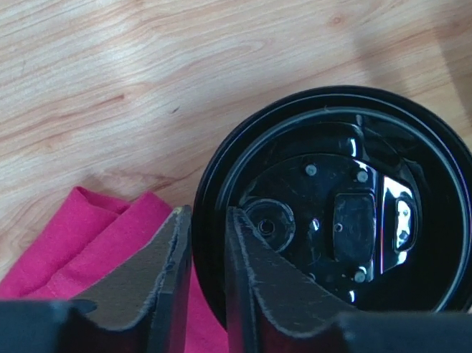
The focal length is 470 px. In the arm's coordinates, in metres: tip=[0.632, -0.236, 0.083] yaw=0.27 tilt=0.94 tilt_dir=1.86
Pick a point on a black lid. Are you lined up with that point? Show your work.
Black lid: pixel (343, 217)
Spot straight below the gripper: (208, 221)
Gap right in the image: about 0.040 m
Gap up in the image: about 0.002 m
Image right, in the arm's axes = (cos(yaw), sin(yaw)) = (cos(0.27), sin(0.27)) = (0.964, 0.267)
Image up, in the arm's axes = (-sin(yaw), cos(yaw)) = (-0.267, 0.964)
Move = gap right * image right + gap up * image up = 0.040 * (0.964, 0.267) + 0.002 * (-0.267, 0.964) = (0.038, 0.013) m
New position = tip + move = (0.632, -0.236) + (0.038, 0.013) = (0.670, -0.223) m
Distance to move = sqrt(0.038^2 + 0.013^2) = 0.040 m
Lined up (within 0.02 m)? 0.040 >= 0.02, so no
